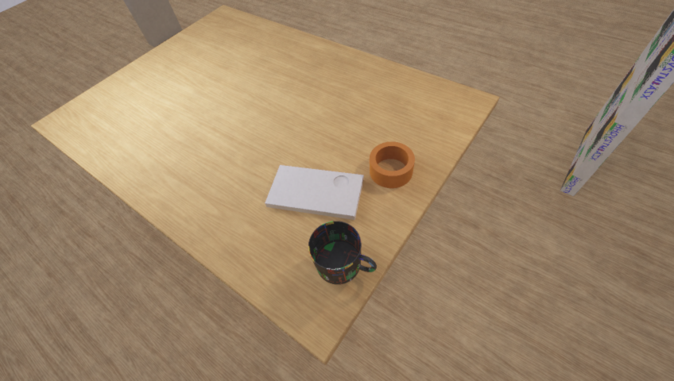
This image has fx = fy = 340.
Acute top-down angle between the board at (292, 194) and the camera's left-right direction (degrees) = 12°
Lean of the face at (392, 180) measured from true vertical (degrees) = 0°
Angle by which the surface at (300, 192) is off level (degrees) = 0°
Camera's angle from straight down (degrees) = 35°
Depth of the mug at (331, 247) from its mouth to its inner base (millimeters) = 80 mm
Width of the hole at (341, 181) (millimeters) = 37 mm
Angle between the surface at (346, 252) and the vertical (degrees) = 90°
